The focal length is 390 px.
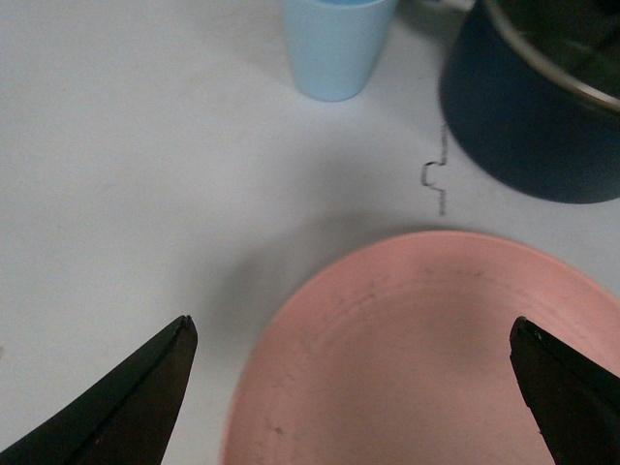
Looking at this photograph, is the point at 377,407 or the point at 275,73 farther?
the point at 275,73

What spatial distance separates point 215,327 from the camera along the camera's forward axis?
0.221 meters

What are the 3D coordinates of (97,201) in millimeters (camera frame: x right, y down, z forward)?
(-139, -24, 252)

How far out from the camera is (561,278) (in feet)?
0.688

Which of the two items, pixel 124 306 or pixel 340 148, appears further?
pixel 340 148

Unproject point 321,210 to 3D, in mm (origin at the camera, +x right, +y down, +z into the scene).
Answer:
(7, -18, 252)

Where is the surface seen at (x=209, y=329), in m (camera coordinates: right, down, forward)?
(-0.057, 0.052, 0.220)

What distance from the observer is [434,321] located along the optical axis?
0.718 feet

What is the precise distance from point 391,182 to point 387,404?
0.140 m

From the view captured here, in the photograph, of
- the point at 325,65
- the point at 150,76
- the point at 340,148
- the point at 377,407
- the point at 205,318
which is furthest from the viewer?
the point at 150,76

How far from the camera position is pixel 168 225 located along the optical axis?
246 millimetres

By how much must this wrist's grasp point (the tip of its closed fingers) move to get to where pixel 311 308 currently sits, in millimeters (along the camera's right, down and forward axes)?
(-8, 15, 99)

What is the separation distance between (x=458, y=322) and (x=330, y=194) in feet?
0.365

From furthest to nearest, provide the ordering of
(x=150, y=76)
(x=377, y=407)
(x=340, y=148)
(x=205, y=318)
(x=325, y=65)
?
(x=150, y=76)
(x=340, y=148)
(x=325, y=65)
(x=205, y=318)
(x=377, y=407)

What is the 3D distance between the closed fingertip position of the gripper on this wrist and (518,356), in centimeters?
4.5

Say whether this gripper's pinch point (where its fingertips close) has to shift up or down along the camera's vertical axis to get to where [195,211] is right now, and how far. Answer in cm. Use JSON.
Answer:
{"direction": "up", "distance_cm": 3.9}

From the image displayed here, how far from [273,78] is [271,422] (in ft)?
0.782

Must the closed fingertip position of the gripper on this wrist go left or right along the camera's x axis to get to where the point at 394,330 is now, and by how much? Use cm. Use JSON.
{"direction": "right", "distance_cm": 3.9}

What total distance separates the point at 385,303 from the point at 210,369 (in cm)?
10.3

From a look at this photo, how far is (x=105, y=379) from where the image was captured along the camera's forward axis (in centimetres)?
7.5

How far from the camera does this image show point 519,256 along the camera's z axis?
0.214 metres

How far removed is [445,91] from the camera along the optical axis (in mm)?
276

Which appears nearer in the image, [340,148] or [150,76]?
[340,148]

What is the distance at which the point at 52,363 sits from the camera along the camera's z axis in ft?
0.695

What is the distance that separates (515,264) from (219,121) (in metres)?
0.216

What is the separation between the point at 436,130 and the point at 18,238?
0.949ft

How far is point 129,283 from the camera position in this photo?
0.755 ft
